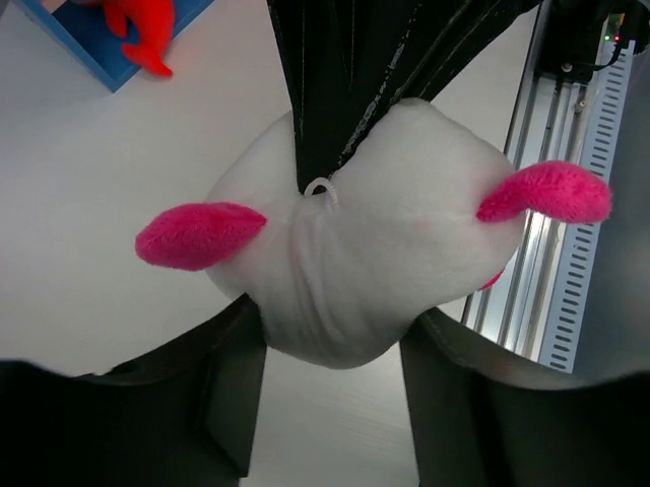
<question>Checking: how far is point (430, 365) from my camera right now? (in m) Return JSON.</question>
<answer>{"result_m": 0.092}</answer>
<question>What distance separates the red fish located at (147, 29) from the camera? (in m) Return JSON.</question>
<answer>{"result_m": 0.483}</answer>
<question>Under 1.1 meters from the camera, point (49, 231)? Return JSON.</question>
<answer>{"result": true}</answer>
<question>Depth of point (571, 247) from the viewer? (in m) Return JSON.</question>
<answer>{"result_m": 0.467}</answer>
